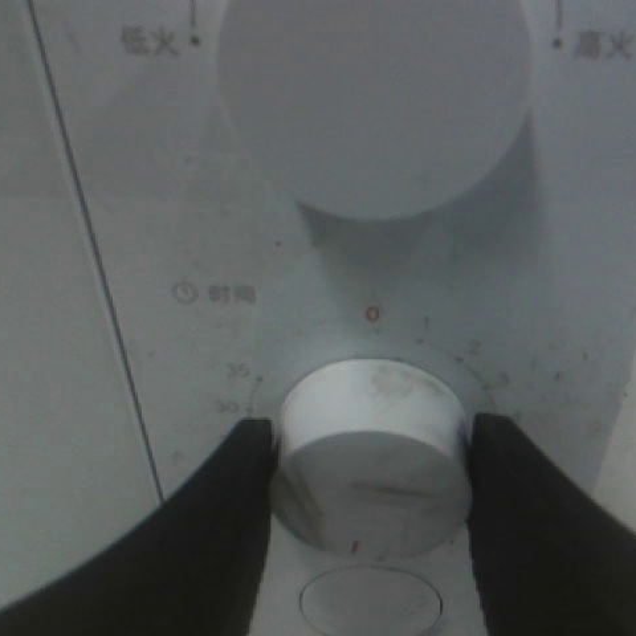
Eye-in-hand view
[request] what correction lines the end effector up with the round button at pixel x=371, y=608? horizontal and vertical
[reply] 0.001 m to the right, 0.061 m down.
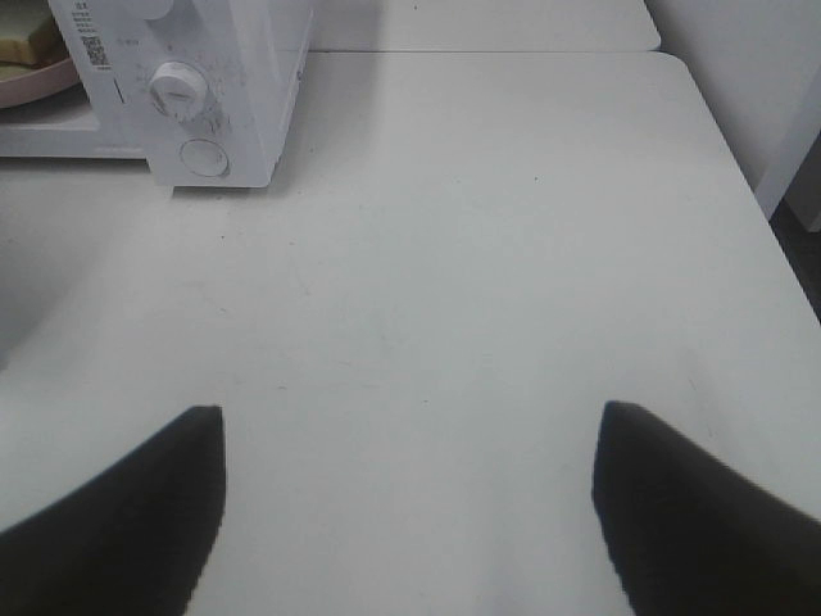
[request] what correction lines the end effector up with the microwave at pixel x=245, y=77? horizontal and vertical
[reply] 0.106 m to the left, 0.046 m up.
